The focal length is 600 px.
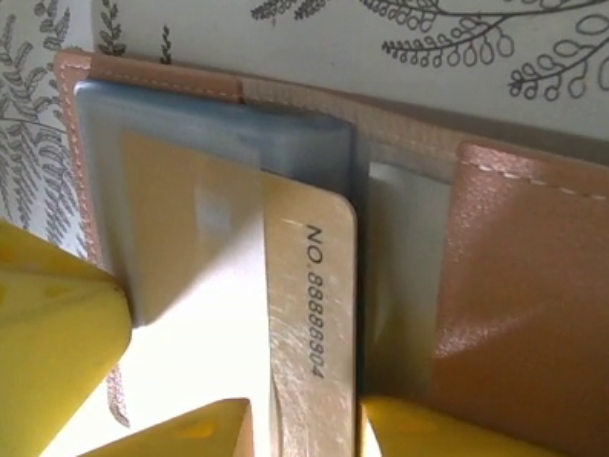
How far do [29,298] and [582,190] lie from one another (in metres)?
0.094

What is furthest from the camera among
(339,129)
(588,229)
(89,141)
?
(89,141)

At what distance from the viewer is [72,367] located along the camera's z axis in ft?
0.376

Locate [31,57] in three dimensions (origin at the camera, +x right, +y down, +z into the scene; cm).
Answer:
(-7.1, -4.5, 15.3)

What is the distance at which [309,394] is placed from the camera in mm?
95

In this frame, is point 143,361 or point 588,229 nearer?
point 588,229

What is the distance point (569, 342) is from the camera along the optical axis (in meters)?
0.069

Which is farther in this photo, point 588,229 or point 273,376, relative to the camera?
point 273,376

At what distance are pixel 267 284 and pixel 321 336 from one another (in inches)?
0.46

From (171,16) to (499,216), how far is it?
0.071 metres

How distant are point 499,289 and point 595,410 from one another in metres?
0.017

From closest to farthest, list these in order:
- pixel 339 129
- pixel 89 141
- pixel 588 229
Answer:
1. pixel 588 229
2. pixel 339 129
3. pixel 89 141

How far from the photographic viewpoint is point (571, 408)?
0.236 ft

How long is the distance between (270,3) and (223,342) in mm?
58

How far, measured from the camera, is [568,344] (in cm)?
7.0

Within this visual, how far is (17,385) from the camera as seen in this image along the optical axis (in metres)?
0.104

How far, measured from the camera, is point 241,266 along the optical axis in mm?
97

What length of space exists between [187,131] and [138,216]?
2.6 cm

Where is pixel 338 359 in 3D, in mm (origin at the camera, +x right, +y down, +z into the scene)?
(5, 19, 89)

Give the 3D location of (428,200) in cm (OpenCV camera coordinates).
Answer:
(1.6, -0.4, 7.9)

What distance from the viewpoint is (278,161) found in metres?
0.084

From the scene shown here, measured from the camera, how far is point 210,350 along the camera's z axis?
11.2 centimetres

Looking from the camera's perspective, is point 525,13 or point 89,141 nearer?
point 525,13
